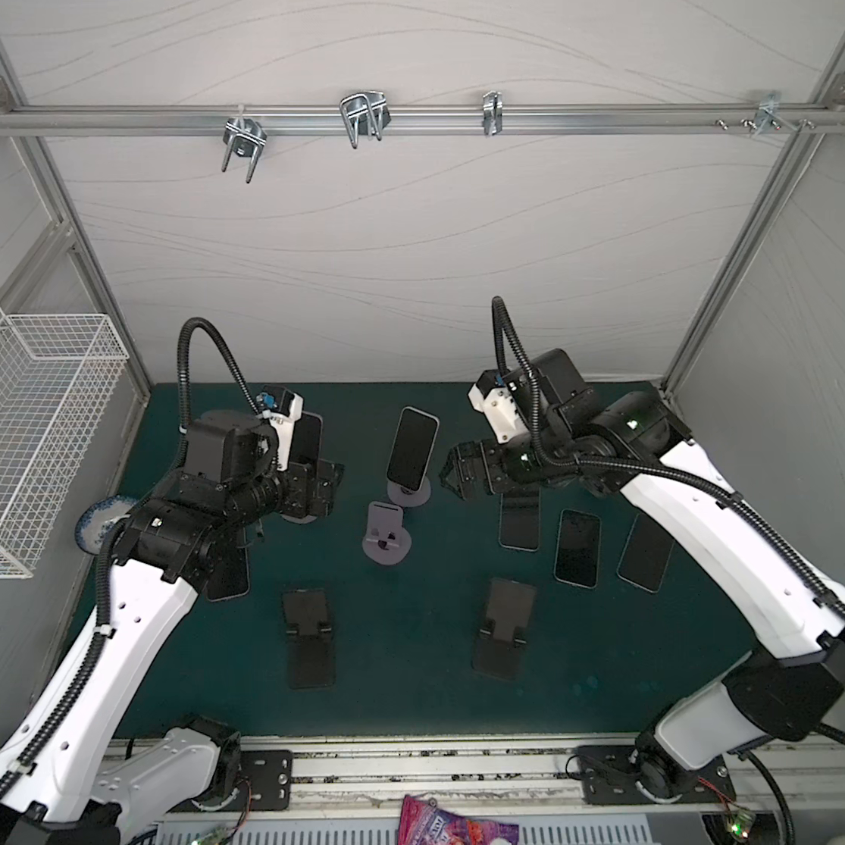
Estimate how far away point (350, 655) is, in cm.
87.2
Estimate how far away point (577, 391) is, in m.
0.54
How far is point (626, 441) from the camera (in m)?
0.47
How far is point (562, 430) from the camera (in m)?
0.53
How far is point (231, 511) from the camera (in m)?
0.53
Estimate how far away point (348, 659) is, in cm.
86.2
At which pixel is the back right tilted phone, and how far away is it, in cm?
(576, 560), 95.6 cm
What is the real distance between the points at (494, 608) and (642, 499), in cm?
39.3
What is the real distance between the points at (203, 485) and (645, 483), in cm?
39.5
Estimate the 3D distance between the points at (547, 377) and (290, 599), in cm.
49.9
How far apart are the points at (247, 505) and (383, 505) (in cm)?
37.5
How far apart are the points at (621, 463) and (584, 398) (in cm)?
9.1
